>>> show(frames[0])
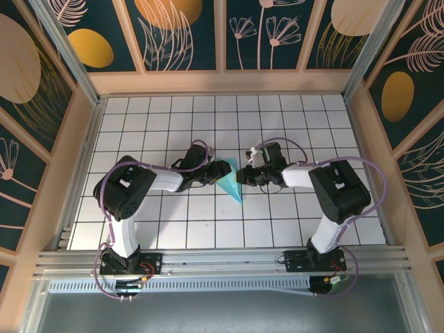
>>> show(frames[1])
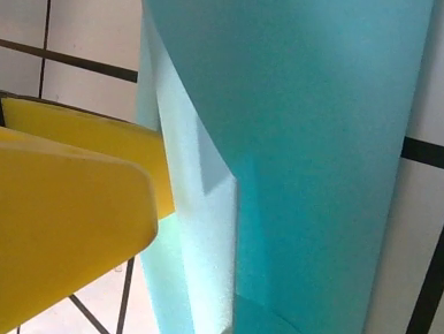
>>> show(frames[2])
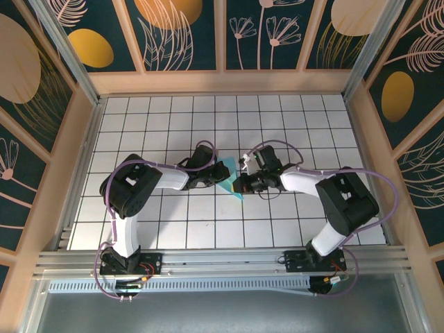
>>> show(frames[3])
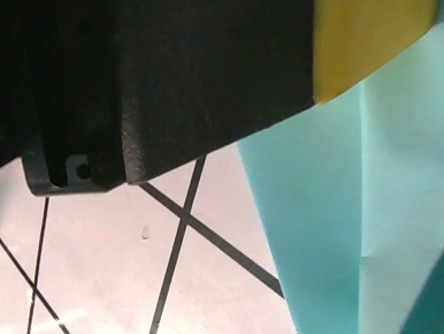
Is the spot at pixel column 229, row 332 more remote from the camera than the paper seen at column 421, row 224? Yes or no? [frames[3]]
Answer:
yes
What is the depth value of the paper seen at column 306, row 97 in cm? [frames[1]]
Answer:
The paper seen at column 306, row 97 sits about 10.4 cm away.
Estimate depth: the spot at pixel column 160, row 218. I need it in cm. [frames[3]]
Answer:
16.8 cm or so.
